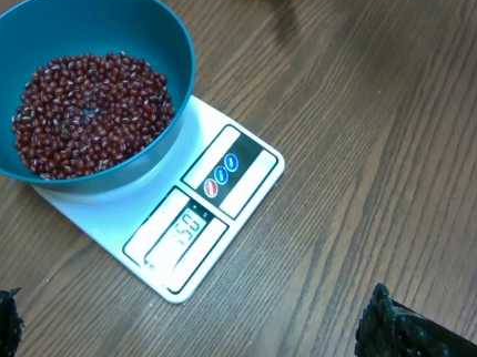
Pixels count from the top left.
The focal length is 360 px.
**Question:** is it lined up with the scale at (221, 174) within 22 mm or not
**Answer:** no

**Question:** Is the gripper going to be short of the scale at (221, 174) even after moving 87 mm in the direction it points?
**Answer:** yes

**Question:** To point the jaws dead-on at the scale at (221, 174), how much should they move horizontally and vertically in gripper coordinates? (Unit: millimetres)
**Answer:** The in-plane displacement from the gripper axis to the scale at (221, 174) amounts to 21 mm right and 51 mm down.

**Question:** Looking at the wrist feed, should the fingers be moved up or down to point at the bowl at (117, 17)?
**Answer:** To aim directly at the bowl at (117, 17), the end effector must shift, in its own camera frame, up.

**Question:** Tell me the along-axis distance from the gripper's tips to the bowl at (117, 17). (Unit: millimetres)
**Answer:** Ignoring sideways offset, the bowl at (117, 17) is ahead of the fingertips along the gripper's pointing direction by 250 mm.

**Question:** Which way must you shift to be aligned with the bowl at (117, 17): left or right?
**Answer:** In this image, the bowl at (117, 17) sits on the gripper's left.

